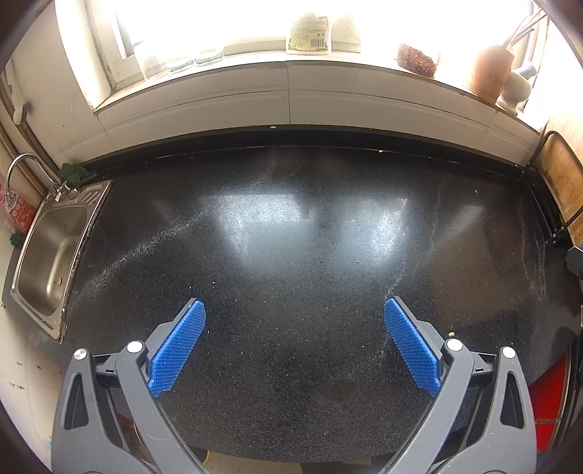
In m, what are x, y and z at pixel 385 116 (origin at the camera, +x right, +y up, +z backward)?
(0.179, 0.230, -0.356)

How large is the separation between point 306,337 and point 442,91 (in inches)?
18.57

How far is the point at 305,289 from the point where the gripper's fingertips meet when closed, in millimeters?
151

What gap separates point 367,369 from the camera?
8.71 inches

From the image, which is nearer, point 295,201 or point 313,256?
point 313,256

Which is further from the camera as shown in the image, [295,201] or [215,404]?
[295,201]

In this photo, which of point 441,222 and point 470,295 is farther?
point 441,222

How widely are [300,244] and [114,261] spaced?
32.7cm

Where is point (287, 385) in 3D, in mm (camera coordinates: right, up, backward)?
(-5, -172, -217)

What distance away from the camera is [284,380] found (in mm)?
221

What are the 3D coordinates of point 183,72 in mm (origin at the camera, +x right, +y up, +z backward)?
(-197, 297, -289)

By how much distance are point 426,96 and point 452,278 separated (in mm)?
326

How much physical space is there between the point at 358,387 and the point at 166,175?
48.8cm

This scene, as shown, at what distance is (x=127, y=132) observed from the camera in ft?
1.210

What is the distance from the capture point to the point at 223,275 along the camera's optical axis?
289 millimetres

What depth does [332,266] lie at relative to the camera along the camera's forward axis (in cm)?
29.1

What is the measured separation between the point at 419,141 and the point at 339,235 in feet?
0.933

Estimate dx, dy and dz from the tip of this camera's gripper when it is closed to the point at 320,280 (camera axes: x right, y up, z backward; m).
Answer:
(0.037, -0.022, -0.152)

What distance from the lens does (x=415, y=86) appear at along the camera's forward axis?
0.943ft

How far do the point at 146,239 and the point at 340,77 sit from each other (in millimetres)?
425

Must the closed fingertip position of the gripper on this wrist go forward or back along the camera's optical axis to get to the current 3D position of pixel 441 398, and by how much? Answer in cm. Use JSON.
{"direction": "back", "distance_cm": 8.9}

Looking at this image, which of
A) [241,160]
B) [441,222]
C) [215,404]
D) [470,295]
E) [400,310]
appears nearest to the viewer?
[400,310]

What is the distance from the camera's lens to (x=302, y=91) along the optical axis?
33.0 cm

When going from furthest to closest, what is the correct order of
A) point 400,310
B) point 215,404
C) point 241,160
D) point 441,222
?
1. point 241,160
2. point 441,222
3. point 215,404
4. point 400,310

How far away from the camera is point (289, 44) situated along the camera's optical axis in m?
0.279

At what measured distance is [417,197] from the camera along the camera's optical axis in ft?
1.138

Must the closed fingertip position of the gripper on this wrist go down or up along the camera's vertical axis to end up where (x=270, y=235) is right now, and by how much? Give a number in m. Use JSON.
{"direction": "up", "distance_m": 0.036}
